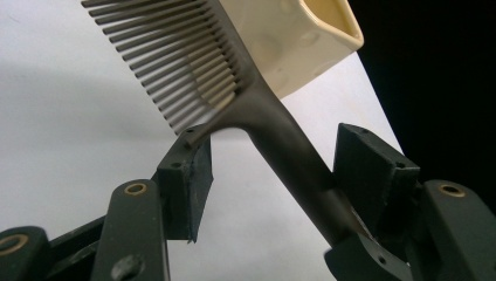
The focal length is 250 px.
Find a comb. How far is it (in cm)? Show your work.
Pixel: (174, 38)
Edge pixels: (190, 144), (268, 87)
Size in pixels = sqrt((268 - 190)^2 + (144 - 87)^2) = 97 px
Actual size: about 3.2 cm
Distance = focal length * actual size / size in pixels = 250 * 3.2 / 97 = 8.2 cm
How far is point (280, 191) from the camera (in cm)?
23.0
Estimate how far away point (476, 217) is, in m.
0.058
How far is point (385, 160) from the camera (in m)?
0.077
